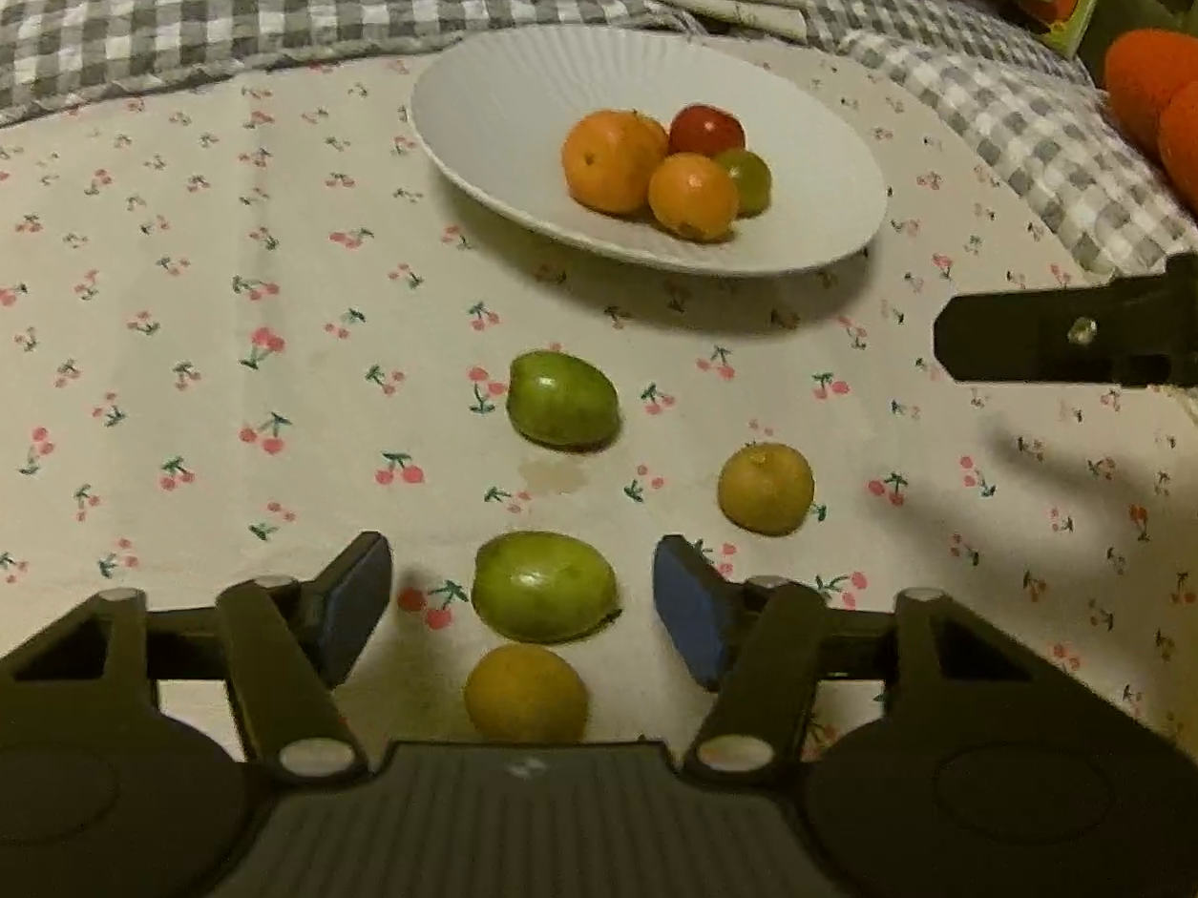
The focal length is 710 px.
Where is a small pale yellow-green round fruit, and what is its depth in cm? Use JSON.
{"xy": [765, 490], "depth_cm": 19.0}
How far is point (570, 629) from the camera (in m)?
0.165
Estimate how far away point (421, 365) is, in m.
0.233
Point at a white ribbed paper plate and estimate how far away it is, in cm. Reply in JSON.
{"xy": [494, 107], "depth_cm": 31.4}
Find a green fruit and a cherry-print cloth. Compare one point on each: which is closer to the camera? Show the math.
Green fruit: at (542, 585), depth ≈ 16.2 cm
Cherry-print cloth: at (171, 344), depth ≈ 22.7 cm
Comparison: 16.2 < 22.7
Answer: green fruit
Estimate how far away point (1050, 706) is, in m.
0.056
